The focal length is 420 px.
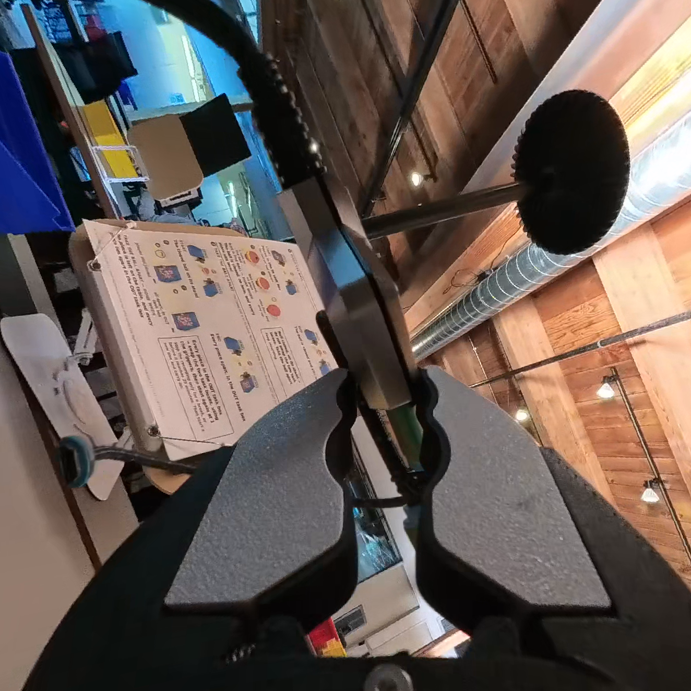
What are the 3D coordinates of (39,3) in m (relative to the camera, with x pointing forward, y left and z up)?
(4.862, 2.868, 3.184)

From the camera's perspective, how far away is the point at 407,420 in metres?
0.123

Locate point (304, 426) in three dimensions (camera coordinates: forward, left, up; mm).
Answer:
(100, 9, -20)

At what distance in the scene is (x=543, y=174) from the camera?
1182mm

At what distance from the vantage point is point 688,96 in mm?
1696

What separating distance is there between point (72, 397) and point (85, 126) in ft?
6.310

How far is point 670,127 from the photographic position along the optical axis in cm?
161.7

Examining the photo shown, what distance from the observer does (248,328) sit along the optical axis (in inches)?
22.73

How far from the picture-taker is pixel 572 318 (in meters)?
3.308

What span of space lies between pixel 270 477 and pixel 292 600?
0.087 feet

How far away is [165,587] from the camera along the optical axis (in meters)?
0.064

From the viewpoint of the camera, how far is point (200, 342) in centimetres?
52.9

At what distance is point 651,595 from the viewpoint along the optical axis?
5.5 cm

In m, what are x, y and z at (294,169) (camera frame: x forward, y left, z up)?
(0.127, 0.013, 0.047)
